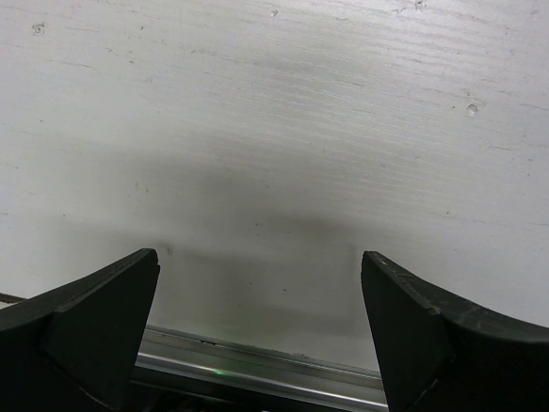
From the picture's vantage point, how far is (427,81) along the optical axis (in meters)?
0.14

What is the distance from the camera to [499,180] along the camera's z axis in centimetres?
14.5

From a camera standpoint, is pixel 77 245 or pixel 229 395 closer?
pixel 77 245

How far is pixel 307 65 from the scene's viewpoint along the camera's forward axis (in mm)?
138

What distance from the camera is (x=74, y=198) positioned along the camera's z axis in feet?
0.55

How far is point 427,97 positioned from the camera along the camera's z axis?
0.14m

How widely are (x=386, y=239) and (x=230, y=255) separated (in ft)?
0.23

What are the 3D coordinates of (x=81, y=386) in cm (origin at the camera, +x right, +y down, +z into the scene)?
(-4.8, 4.5, 8.9)

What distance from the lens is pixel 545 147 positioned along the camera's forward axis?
0.457 feet

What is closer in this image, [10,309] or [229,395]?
[10,309]

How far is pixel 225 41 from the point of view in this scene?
0.453ft

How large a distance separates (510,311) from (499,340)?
0.424 ft

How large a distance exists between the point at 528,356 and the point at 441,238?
0.360 ft

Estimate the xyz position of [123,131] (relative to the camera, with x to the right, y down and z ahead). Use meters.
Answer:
(-0.063, -0.031, 0.154)

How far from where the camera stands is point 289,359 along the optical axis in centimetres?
19.0

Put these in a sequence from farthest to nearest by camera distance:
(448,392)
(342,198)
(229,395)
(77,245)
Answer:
1. (229,395)
2. (77,245)
3. (342,198)
4. (448,392)

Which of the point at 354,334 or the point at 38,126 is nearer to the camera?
the point at 38,126

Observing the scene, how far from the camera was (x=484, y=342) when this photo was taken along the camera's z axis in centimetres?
6.3

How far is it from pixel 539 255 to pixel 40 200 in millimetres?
222

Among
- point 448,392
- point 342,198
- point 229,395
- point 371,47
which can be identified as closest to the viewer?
point 448,392

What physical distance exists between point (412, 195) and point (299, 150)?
5.0 centimetres

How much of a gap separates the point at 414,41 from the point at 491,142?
4.8 cm

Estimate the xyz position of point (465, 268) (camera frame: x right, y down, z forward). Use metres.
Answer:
(0.083, 0.027, 0.160)
